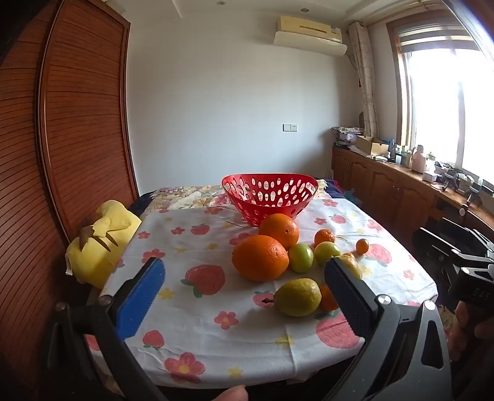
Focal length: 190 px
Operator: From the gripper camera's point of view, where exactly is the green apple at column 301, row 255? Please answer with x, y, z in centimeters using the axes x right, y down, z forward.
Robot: (9.9, 9.1, 31.7)
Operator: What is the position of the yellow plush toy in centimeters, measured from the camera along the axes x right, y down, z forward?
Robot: (-47.0, 15.9, 43.0)
